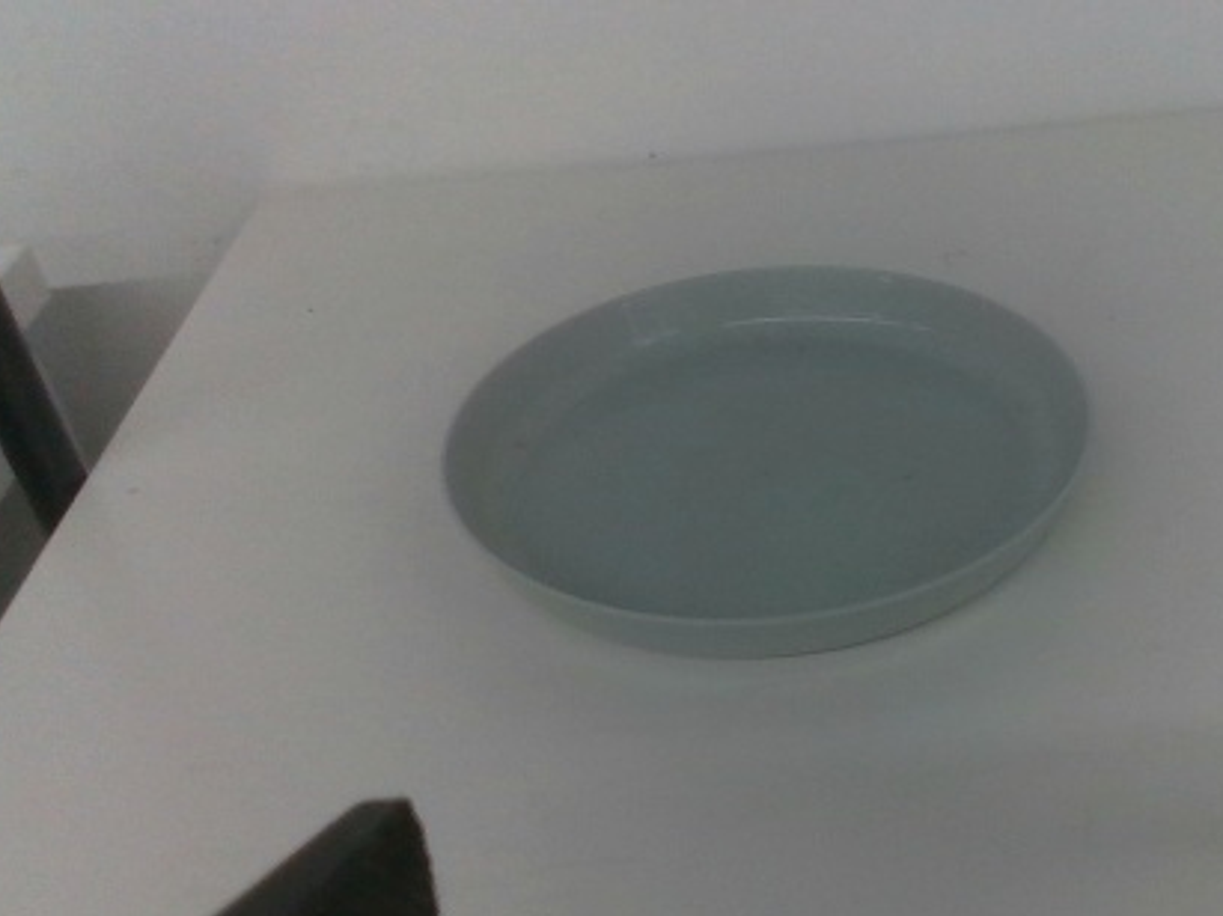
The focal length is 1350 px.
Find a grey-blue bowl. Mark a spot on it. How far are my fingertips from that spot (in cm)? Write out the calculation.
Where the fingertips would meet: pixel (855, 885), depth: about 11.9 cm
Grey-blue bowl: pixel (769, 450), depth: about 40.8 cm
Ahead = object depth - fingertip depth = 40.8 - 11.9 = 28.9 cm
Right of the fingertips: about -1.6 cm
Down from the fingertips: about -5.7 cm
Straight-line distance = sqrt(ahead^2 + right^2 + down^2) = sqrt(28.9^2 + (-1.6)^2 + (-5.7)^2) = 29.5 cm
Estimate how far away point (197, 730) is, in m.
0.327
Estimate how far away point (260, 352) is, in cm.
48.7
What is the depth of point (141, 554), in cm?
38.8
